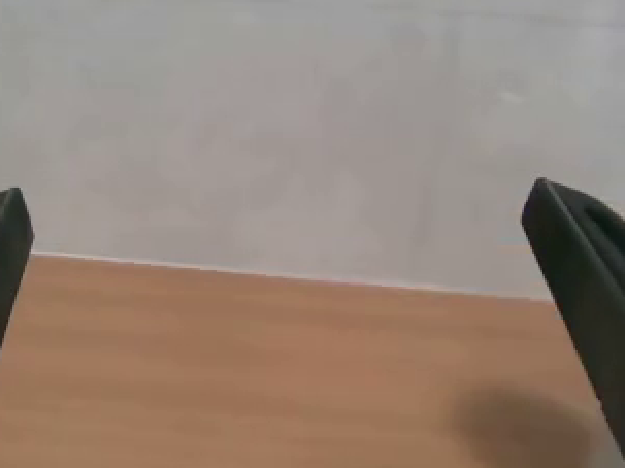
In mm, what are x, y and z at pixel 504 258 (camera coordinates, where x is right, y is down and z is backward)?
(283, 37, -1041)

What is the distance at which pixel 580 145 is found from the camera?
98.0 cm

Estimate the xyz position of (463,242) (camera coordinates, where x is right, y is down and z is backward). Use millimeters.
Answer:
(220, 12, -1028)

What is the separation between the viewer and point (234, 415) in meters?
0.665

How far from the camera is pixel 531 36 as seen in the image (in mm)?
920

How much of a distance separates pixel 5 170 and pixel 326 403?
591 mm

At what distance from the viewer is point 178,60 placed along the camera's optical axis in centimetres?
90.3

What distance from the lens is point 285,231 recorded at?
1.005 m

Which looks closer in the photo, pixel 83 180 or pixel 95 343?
pixel 95 343

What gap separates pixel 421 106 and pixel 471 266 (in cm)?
26.2

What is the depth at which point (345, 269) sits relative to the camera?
103.4 cm

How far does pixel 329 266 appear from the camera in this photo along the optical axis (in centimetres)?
103.1

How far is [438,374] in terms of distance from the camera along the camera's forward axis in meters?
0.794

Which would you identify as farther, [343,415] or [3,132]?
[3,132]

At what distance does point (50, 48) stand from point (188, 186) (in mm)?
273

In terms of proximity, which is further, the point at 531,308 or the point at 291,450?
the point at 531,308

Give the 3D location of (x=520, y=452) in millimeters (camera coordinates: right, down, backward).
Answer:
(199, 213, -671)

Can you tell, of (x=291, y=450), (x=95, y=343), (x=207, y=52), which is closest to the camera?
(x=291, y=450)

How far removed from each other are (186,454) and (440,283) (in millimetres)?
561

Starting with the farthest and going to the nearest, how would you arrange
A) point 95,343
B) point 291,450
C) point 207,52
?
point 207,52, point 95,343, point 291,450

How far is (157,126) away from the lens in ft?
3.067

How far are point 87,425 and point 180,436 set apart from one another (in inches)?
3.55

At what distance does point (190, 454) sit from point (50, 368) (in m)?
0.209
